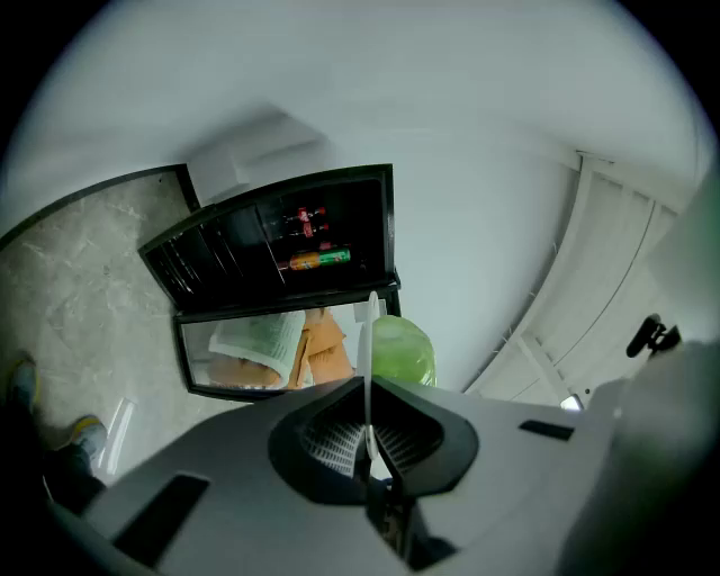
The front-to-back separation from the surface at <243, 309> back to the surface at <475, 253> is forty-four centimetres.
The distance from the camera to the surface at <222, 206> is thirty-eight centimetres.
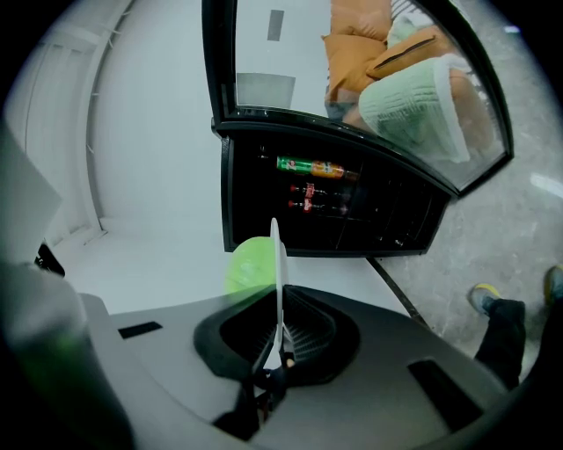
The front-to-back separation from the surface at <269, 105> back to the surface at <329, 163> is sixteen centimetres.
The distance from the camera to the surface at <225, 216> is thirty-eight centimetres.
